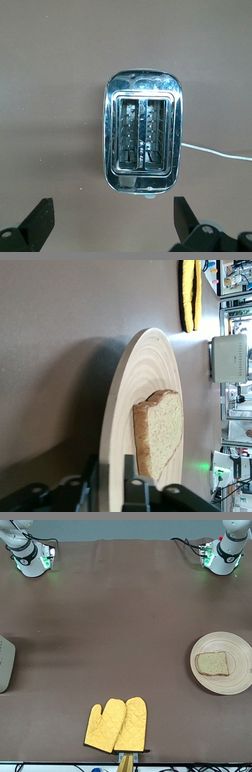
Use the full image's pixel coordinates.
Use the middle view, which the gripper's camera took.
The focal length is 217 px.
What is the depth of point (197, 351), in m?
0.791
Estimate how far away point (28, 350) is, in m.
0.158
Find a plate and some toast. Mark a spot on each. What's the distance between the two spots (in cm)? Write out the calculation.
Plate: pixel (140, 369), depth ≈ 25.4 cm
Toast: pixel (160, 430), depth ≈ 29.3 cm
Difference in the image plane ≈ 8.4 cm
Depth difference = 29.3 − 25.4 = 3.9 cm
Straight-line distance = √(difference in the image plane² + depth difference²) = √(8.4² + 3.9²) = 9.3 cm
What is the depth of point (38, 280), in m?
0.166
